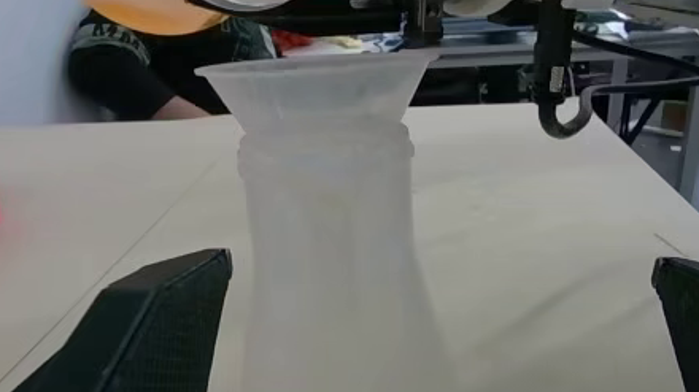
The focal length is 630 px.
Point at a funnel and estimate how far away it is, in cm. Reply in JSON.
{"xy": [277, 94], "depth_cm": 13.9}
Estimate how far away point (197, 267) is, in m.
0.088
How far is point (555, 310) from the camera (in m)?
0.329
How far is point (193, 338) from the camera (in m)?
0.083
